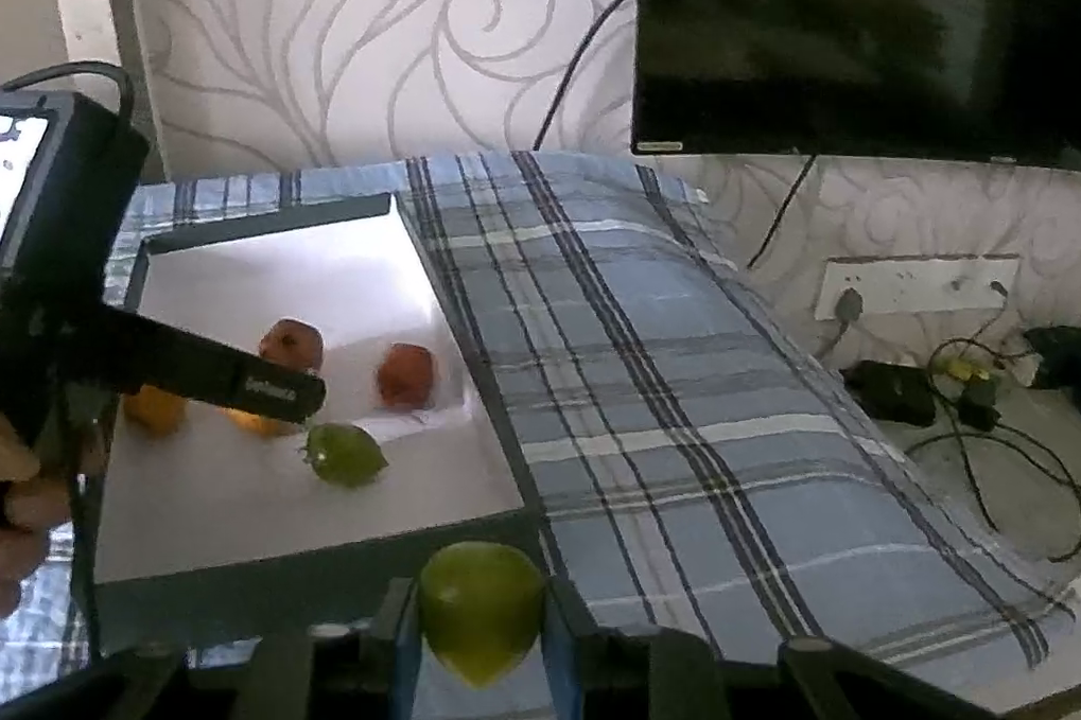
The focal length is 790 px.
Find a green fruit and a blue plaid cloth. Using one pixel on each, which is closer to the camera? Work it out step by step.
Green fruit: pixel (483, 593), depth ≈ 14.0 cm
Blue plaid cloth: pixel (718, 492), depth ≈ 33.2 cm
Comparison: 14.0 < 33.2
Answer: green fruit
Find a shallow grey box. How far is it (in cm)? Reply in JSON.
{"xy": [224, 540], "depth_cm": 32.1}
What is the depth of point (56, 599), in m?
0.295
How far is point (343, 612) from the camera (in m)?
0.281
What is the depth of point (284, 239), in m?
0.502
